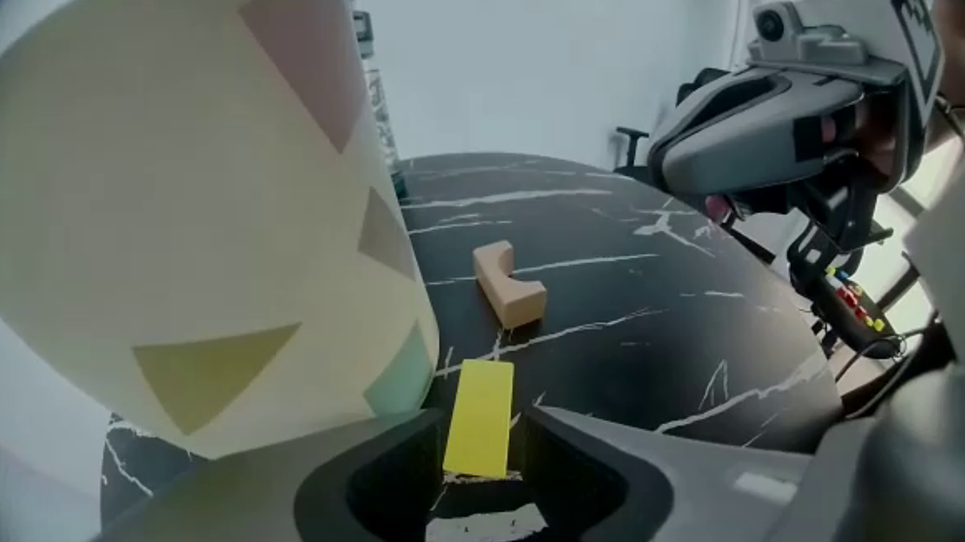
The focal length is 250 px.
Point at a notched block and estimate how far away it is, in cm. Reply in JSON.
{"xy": [509, 285], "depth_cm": 16.3}
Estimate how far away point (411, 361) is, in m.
0.12
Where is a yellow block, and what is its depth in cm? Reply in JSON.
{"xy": [478, 416], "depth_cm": 10.2}
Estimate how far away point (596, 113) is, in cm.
88.1
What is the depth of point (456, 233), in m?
0.26
